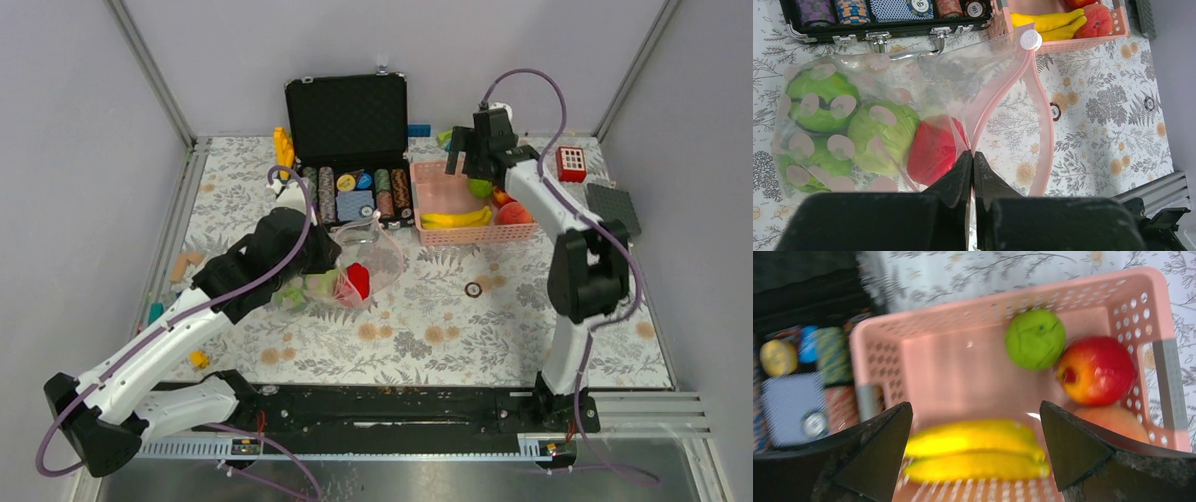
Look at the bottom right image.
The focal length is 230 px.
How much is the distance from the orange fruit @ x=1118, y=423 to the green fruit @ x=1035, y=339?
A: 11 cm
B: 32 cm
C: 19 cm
A: 11 cm

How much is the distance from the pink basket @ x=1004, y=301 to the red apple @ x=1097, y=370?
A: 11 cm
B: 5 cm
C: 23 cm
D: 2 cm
A: 11 cm

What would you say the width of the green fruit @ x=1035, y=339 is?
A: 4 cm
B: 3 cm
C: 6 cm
C: 6 cm

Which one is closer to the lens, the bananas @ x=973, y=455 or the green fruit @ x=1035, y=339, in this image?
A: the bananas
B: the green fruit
B: the green fruit

